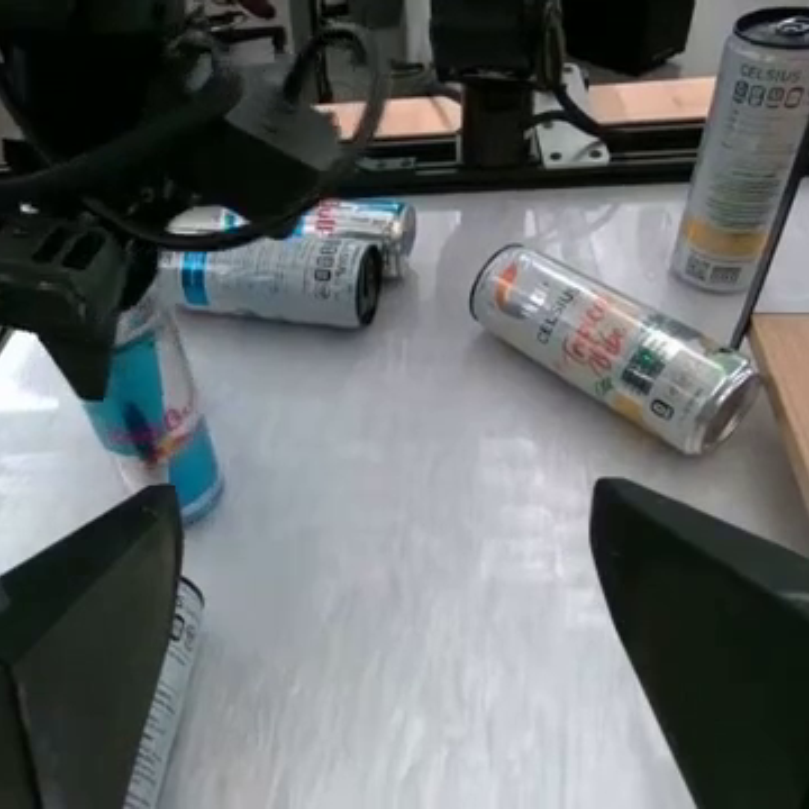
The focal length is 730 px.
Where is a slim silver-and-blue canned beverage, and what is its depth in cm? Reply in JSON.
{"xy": [147, 419], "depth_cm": 34.0}
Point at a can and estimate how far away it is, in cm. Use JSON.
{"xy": [785, 41], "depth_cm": 36.6}
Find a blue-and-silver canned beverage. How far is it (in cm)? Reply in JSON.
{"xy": [376, 221], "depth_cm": 48.4}
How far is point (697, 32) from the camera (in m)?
2.582
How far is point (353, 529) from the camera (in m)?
0.380
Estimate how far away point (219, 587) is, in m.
0.367
